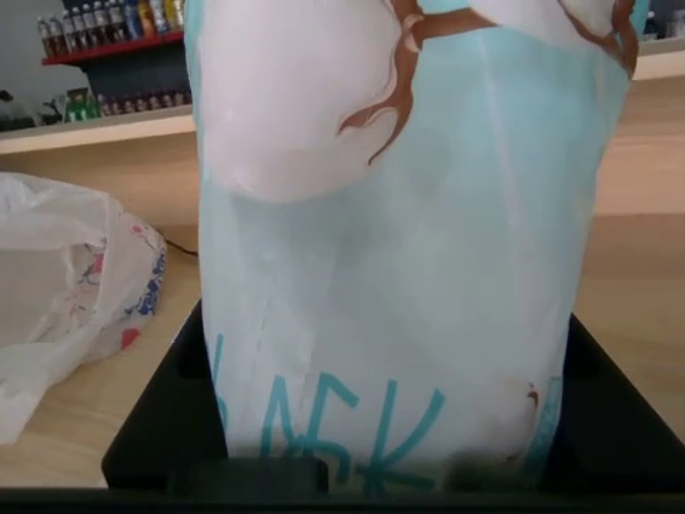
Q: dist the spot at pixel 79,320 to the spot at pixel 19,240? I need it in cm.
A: They're about 13.2 cm apart.
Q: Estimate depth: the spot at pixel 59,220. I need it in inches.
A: The depth is 20.8 in.
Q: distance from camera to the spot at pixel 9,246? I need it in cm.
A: It's about 51.5 cm away.
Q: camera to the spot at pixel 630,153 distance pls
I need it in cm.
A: The spot at pixel 630,153 sits about 49.4 cm away.
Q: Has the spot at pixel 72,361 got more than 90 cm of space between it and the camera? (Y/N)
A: N
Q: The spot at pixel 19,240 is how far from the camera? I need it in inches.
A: 20.3 in.
